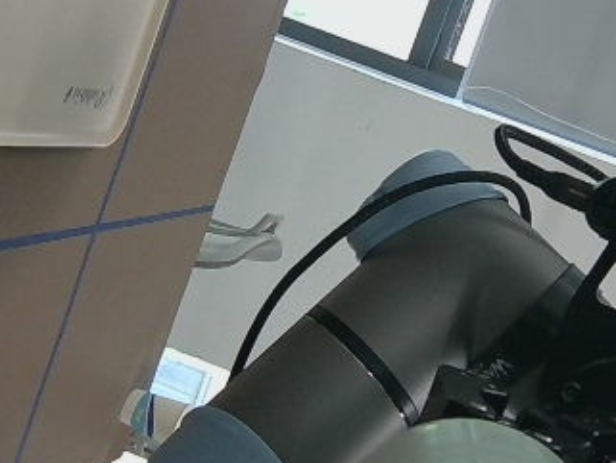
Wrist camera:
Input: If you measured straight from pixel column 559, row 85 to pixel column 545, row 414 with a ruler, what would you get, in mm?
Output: My estimate is 2313 millimeters.
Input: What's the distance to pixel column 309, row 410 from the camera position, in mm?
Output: Its depth is about 411 millimeters.
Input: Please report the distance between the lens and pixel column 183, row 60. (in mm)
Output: Depth: 1034 millimeters.
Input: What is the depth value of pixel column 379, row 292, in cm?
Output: 43.6 centimeters or so.
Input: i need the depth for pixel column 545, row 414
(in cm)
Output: Somewhere near 25.4 centimeters.
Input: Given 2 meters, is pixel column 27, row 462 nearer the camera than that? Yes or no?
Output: yes
